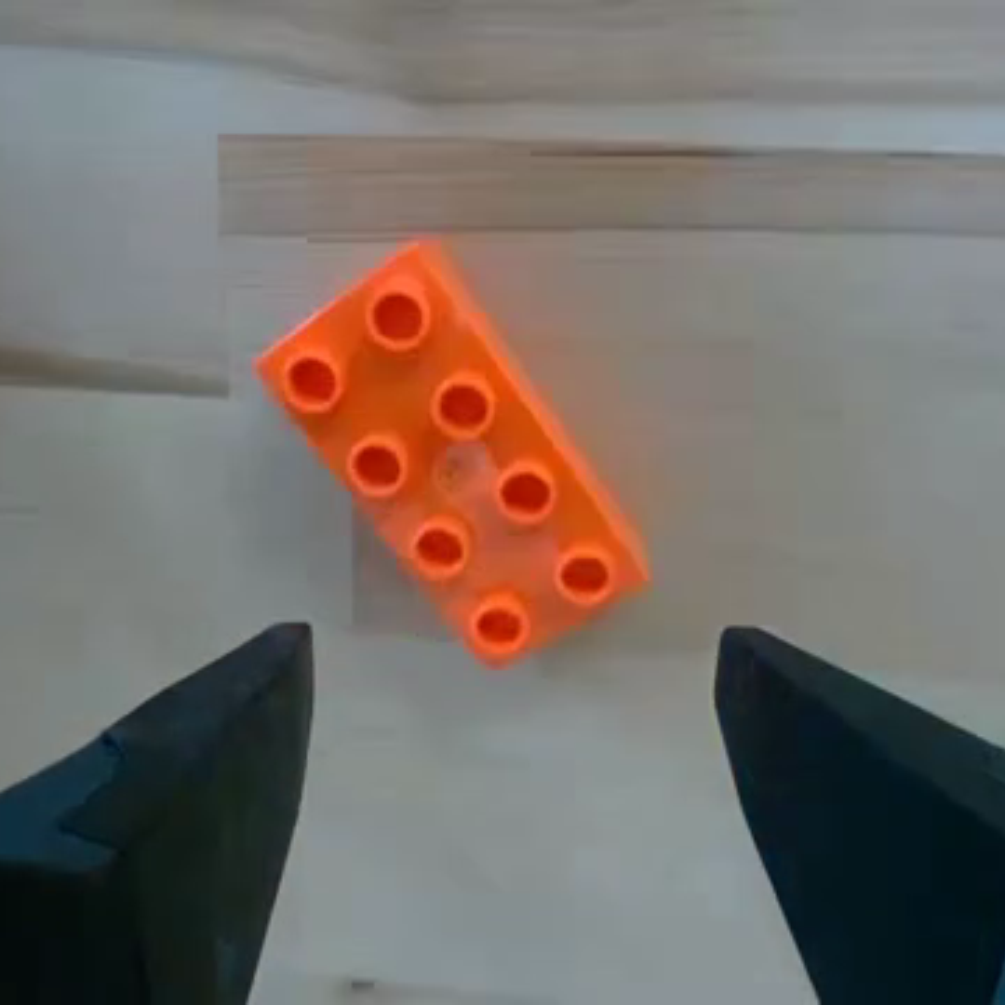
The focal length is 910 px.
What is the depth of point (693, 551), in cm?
16.3
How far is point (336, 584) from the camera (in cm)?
17.4
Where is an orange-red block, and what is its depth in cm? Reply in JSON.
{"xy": [453, 489], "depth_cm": 14.3}
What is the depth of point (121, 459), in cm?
17.0
